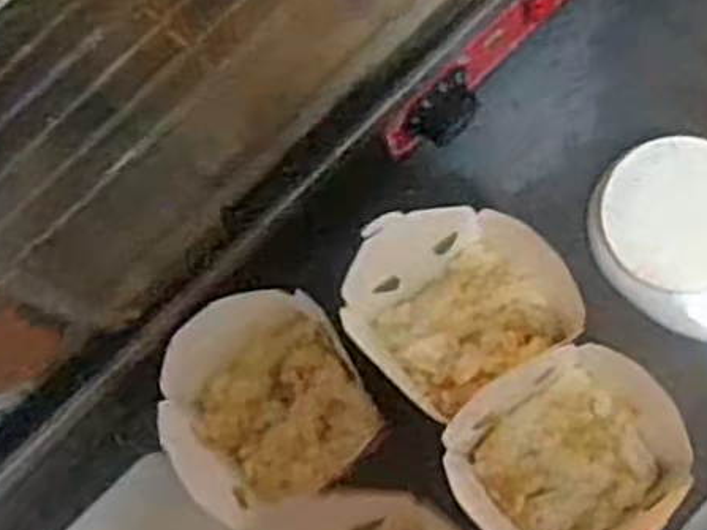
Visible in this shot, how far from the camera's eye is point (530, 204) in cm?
74.0

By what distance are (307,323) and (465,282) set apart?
0.107 metres

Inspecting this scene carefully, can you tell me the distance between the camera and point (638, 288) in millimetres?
659

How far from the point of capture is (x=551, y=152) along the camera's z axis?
0.736m

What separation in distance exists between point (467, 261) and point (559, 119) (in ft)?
0.466

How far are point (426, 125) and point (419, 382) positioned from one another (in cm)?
16.5

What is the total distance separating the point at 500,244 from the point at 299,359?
0.152 meters

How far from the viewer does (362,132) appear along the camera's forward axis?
2.117ft

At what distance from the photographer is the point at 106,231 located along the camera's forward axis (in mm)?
622

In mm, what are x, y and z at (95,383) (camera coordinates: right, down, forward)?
(-145, 69, 627)

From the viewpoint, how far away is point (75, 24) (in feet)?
1.955

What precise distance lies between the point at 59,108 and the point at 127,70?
42 millimetres

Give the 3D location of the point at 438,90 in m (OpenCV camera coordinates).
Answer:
(0.057, -0.112, 0.652)

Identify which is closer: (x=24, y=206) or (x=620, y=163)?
(x=24, y=206)

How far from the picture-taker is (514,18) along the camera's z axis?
0.660 m

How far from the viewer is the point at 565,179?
74.0cm

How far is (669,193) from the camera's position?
2.178 feet

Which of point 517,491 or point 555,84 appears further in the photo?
point 555,84

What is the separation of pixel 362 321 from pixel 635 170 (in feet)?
0.693

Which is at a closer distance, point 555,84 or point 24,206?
point 24,206

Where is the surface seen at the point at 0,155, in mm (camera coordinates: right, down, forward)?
(-187, -60, 601)
